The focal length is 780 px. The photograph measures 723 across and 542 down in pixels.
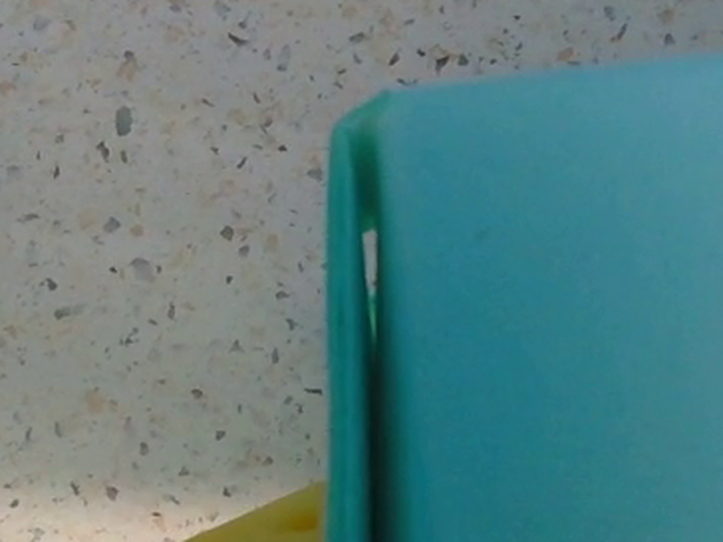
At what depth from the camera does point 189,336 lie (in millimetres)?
144

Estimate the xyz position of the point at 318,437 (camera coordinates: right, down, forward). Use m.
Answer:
(-0.008, 0.030, 0.143)

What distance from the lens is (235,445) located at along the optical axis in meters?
0.143

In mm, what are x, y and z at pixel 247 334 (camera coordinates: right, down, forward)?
(-21, 12, 144)

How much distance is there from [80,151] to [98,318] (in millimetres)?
32

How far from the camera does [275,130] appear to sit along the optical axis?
0.482 ft

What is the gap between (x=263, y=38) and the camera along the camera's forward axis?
148 mm

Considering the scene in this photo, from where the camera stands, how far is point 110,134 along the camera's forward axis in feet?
0.483

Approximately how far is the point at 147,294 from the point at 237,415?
0.028 metres

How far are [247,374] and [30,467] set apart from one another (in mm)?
43

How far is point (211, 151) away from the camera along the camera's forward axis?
147 mm

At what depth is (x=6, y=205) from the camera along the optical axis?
147mm

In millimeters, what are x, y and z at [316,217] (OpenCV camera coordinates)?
(-8, -10, 146)

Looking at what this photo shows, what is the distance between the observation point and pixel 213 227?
0.146 meters

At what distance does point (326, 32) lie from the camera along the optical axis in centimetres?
14.8

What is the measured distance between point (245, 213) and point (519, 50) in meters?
0.061
